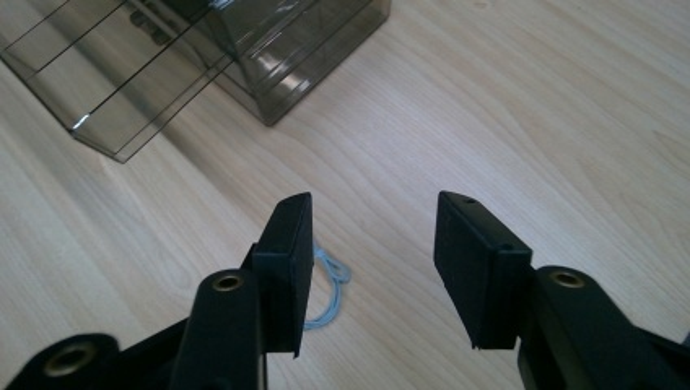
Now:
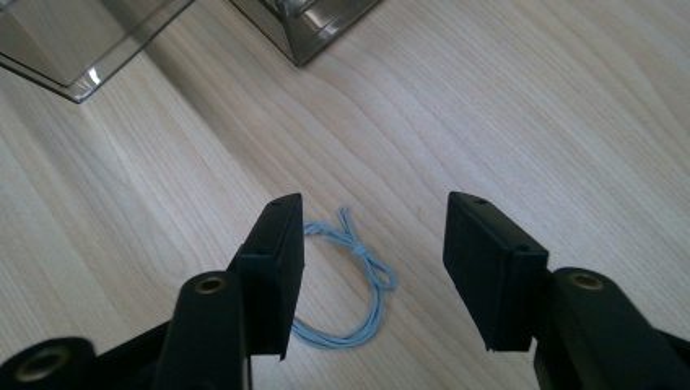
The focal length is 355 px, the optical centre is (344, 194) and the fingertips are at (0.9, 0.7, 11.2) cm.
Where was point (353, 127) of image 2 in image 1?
[311, 167]
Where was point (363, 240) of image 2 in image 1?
[322, 247]
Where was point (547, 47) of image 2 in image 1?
[445, 101]
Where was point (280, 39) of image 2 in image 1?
[254, 109]
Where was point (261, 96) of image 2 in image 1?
[241, 150]
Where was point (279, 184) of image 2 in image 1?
[258, 212]
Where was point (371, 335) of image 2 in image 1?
[333, 317]
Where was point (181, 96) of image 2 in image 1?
[181, 153]
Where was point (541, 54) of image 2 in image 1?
[441, 106]
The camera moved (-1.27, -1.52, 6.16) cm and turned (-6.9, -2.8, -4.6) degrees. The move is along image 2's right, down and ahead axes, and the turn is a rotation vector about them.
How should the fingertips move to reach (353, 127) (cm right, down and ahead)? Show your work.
In image 1: (311, 167)
Lens distortion: small
Corrected for the turn = (311, 167) rotated by (6.9, 2.8, 4.6) degrees = (332, 122)
Shift in x = 332 - 353 = -21 px
Pixels from centre = 332 - 344 = -12 px
Depth = (focal length × move right - pixels from centre × move ahead) / shift = (355 × (-1.27) - (-12) × 6.16) / (-21) = (-450.85 - (-73.92)) / (-21) = -376.93 / (-21) = 17.9 cm
Right of the camera = (x - centre x) × depth / focal length = (353 - 344) × 17.9 / 355 = 0.5 cm
Down from the camera = (y - centre y) × depth / focal length = (127 - 194) × 17.9 / 355 = -3.4 cm
From the fingertips = (right, down, depth) - fingertips = (0.5, -3.4, 17.9) - (0.9, 0.7, 11.2) = (-0.4, -4.1, 6.7) cm
Between the fingers? no
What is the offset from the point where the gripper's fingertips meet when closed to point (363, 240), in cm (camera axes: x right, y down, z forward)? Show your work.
In image 1: (322, 247)
Lens distortion: small
Corrected for the turn = (322, 247) rotated by (6.9, 2.8, 4.6) degrees = (337, 203)
Shift in y = 203 - 240 = -37 px
Pixels from centre = 203 - 194 = 9 px
Depth = (focal length × move down - pixels from centre × move ahead) / shift = (355 × (-1.52) - 9 × 6.16) / (-37) = (-539.6 - 55.44) / (-37) = -595.04 / (-37) = 16.1 cm
Right of the camera = (x - centre x) × depth / focal length = (363 - 344) × 16.1 / 355 = 0.9 cm
Down from the camera = (y - centre y) × depth / focal length = (240 - 194) × 16.1 / 355 = 2.1 cm
From the fingertips = (right, down, depth) - fingertips = (0.9, 2.1, 16.1) - (0.9, 0.7, 11.2) = (0.0, 1.4, 4.9) cm
Between the fingers? no
